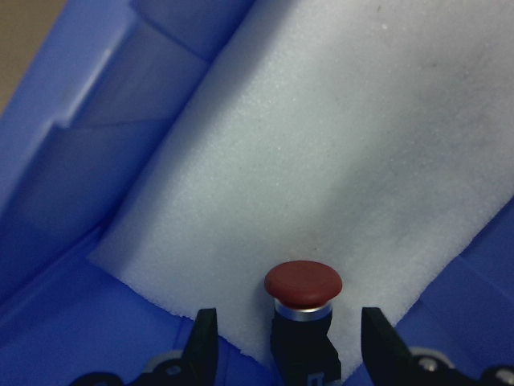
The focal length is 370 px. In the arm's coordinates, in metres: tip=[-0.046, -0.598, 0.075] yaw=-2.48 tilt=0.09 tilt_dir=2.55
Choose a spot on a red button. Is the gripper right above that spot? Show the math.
Red button: pixel (303, 283)
Where the gripper would land: (283, 304)
Error right in the image ≈ 0.010 m
Error up in the image ≈ 0.008 m
Image right, in the arm's axes = (cos(yaw), sin(yaw)) = (cos(-2.48), sin(-2.48)) = (-0.789, -0.614)
Image up, in the arm's axes = (-sin(yaw), cos(yaw)) = (0.614, -0.789)
Move = error right · image right + error up · image up = 0.010 · (-0.789, -0.614) + 0.008 · (0.614, -0.789) = (-0.003, -0.012) m
New position = tip + move = (-0.046, -0.598) + (-0.003, -0.012) = (-0.049, -0.610) m
Length of the move = √((-0.003)² + (-0.012)²) = 0.012 m
Lined up (within 0.02 m)? 0.012 < 0.02, so yes
